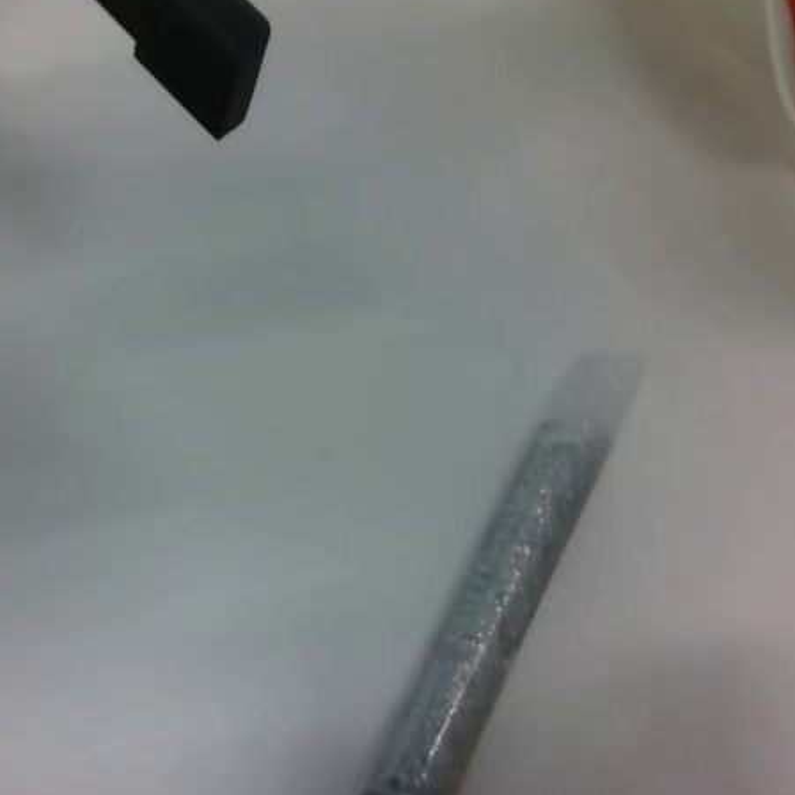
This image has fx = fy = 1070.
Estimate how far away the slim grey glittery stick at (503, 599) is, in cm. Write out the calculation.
Actual size: about 1.5 cm
Edges: (459, 579), (535, 613)
Size in the image = sqrt((535 - 459)^2 + (613 - 579)^2) = 83 px
Depth = focal length * actual size / size in the image = 1070 * 1.5 / 83 = 19.3 cm
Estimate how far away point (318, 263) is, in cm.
23.1
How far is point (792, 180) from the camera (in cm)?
24.1
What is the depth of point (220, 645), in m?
0.20
